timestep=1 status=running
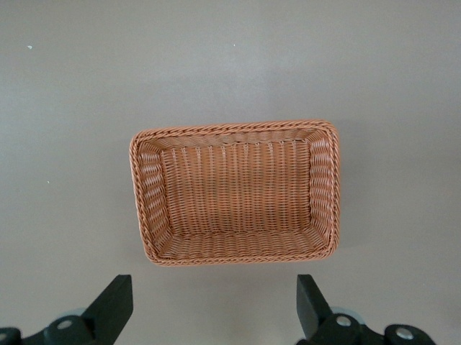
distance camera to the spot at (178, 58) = 48.5cm.
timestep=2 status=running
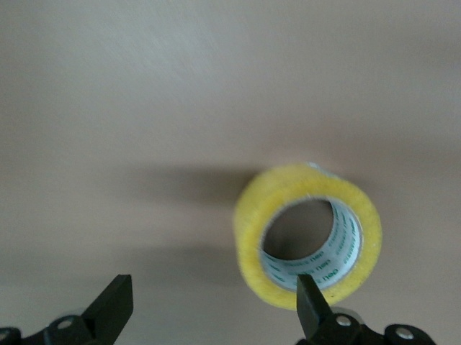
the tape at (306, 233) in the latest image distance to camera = 23.8cm.
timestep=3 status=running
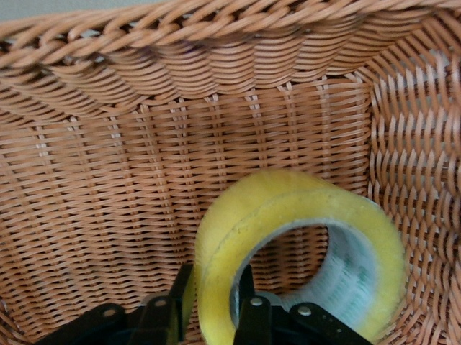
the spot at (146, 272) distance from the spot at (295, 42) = 17.5cm.
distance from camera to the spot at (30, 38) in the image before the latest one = 19.3cm.
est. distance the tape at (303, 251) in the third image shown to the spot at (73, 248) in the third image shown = 16.1cm.
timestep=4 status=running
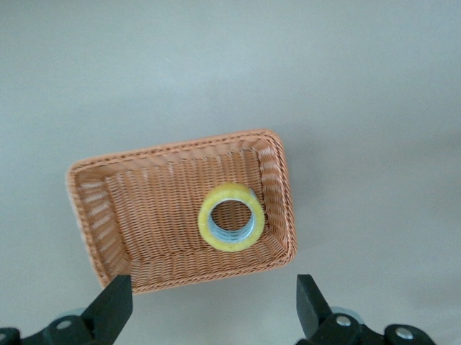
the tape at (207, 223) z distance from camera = 46.7cm.
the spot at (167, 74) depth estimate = 46.3cm.
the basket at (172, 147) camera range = 42.5cm.
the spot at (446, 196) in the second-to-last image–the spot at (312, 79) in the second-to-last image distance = 9.2cm.
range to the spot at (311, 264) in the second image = 23.1cm.
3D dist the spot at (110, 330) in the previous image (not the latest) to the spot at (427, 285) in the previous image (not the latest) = 17.4cm.
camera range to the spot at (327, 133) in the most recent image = 50.2cm.
